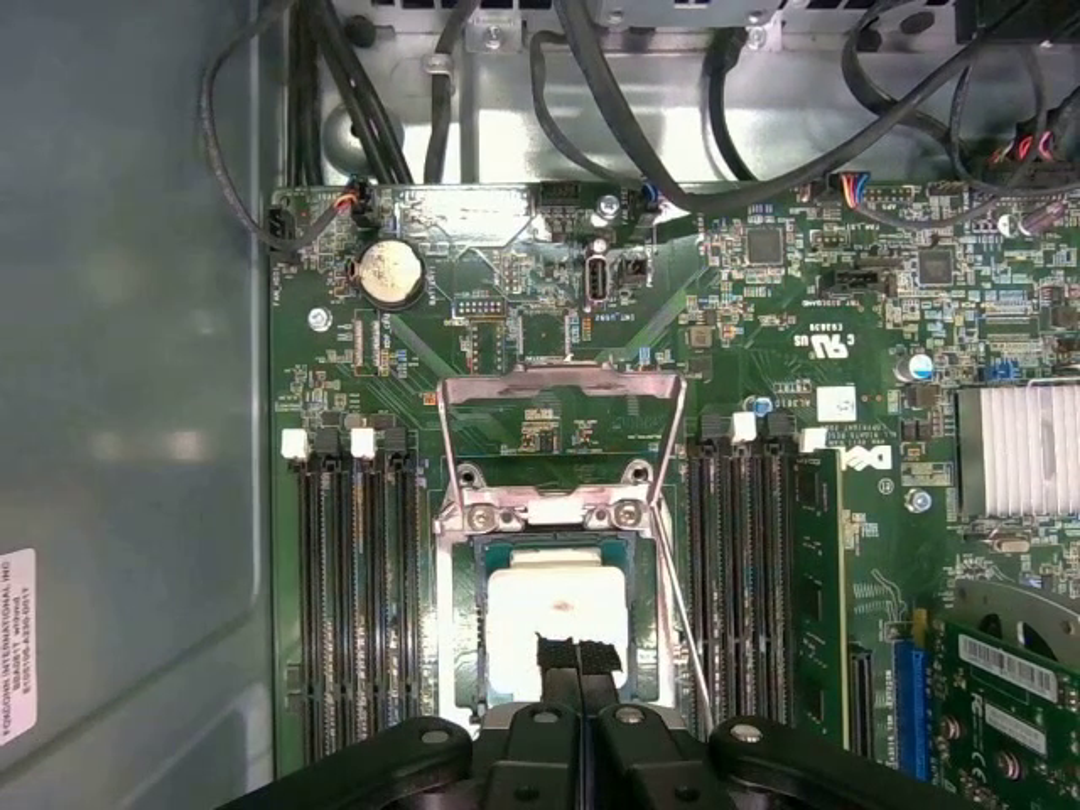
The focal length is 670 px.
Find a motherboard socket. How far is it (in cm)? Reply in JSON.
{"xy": [464, 584], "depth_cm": 21.5}
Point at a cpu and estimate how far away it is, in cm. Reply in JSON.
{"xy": [544, 611], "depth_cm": 20.7}
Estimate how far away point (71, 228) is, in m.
0.125
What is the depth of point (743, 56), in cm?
23.9
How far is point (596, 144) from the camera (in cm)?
23.6
